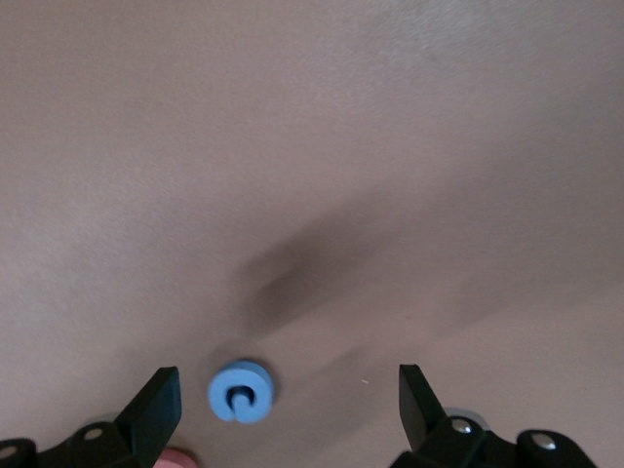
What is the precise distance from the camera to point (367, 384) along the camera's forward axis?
0.192 metres

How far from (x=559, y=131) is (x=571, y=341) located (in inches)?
4.06

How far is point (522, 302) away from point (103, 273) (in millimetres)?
202

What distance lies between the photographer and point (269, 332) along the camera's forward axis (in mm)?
186

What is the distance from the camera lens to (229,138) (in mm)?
165

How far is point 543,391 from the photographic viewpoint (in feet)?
0.630

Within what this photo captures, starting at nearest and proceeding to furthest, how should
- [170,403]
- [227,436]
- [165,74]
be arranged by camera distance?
[170,403] < [165,74] < [227,436]

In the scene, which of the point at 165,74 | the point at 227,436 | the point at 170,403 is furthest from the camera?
the point at 227,436

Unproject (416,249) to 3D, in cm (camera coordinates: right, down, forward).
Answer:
(4.8, 0.6, 17.5)

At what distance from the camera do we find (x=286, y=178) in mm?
169

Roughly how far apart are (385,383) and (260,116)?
0.143 m

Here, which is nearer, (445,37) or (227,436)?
(445,37)

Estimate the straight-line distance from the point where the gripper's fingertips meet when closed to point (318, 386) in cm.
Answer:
3.6

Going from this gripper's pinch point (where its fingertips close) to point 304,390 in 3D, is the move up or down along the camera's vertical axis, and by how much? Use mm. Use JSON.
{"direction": "down", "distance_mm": 20}

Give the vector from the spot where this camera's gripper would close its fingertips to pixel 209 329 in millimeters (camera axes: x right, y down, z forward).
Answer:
(-41, -14, 22)

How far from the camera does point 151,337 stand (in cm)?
18.7

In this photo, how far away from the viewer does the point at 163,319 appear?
185 millimetres

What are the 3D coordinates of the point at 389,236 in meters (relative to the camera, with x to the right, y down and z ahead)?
(0.035, 0.000, 0.174)

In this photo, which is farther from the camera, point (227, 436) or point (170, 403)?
point (227, 436)

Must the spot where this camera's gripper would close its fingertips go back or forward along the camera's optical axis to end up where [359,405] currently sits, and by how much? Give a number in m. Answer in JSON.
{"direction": "forward", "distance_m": 0.031}

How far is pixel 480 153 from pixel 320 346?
11.7 cm

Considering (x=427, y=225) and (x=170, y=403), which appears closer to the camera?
(x=170, y=403)

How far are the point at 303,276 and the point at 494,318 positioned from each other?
9.5 cm

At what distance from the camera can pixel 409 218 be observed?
0.565 feet

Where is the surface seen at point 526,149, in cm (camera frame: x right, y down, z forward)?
(9.3, -3.8, 16.4)

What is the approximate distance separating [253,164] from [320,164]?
0.029m

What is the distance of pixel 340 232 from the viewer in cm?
17.4
